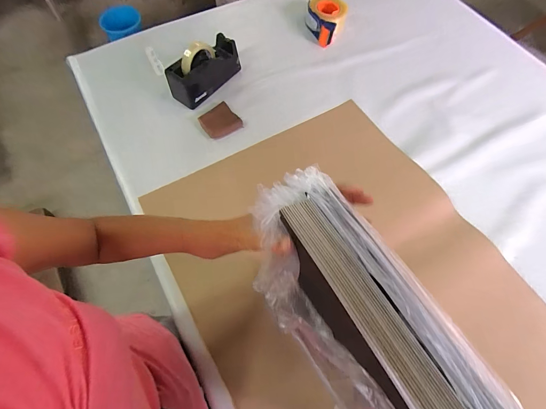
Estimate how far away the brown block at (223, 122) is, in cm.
76.9
